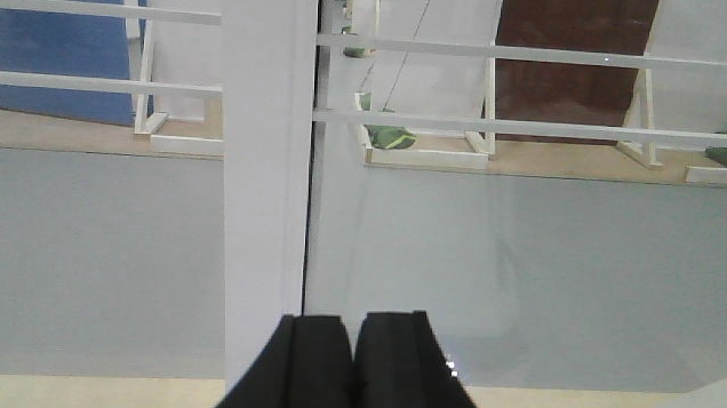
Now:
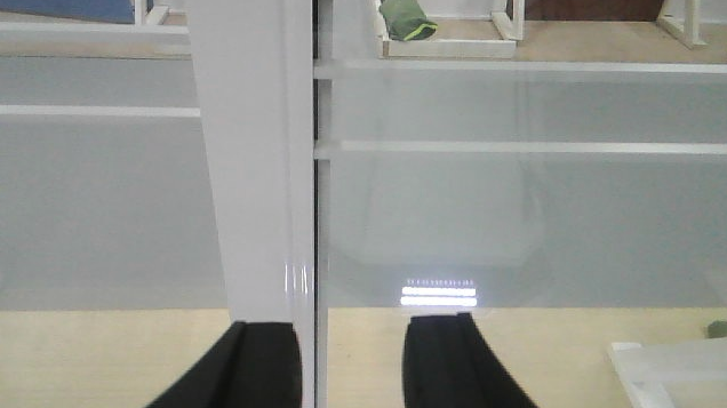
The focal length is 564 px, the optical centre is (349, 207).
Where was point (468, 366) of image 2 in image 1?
on the gripper
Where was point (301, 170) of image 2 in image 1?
[303, 132]
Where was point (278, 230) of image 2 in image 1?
[279, 190]
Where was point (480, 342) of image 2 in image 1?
on the gripper
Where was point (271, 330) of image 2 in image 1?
on the gripper
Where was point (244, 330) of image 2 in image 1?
on the gripper
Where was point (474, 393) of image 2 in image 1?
on the gripper
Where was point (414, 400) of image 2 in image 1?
on the gripper
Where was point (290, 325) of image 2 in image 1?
on the gripper
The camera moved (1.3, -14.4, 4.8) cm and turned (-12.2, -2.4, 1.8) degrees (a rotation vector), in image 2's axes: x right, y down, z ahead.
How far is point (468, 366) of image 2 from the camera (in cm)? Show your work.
Match in image 1: it moves with the camera, so can't triangulate
Estimated depth ≈ 9.1 cm
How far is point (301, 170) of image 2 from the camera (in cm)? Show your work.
Match in image 1: (303, 132)
Lens distortion: small
Without the rotation = (303, 132) rotated by (12.2, 2.4, -1.8) degrees = (321, 6)
Disparity in y = 6 - 170 = -164 px
Pixels from centre = 6 - 207 = -201 px
Depth = (focal length * move down - pixels from centre * move ahead) / disparity = (564 * (-14.4) - (-201) * 4.8) / (-164) = (-8121.6 - (-964.8)) / (-164) = -7156.8 / (-164) = 43.6 cm
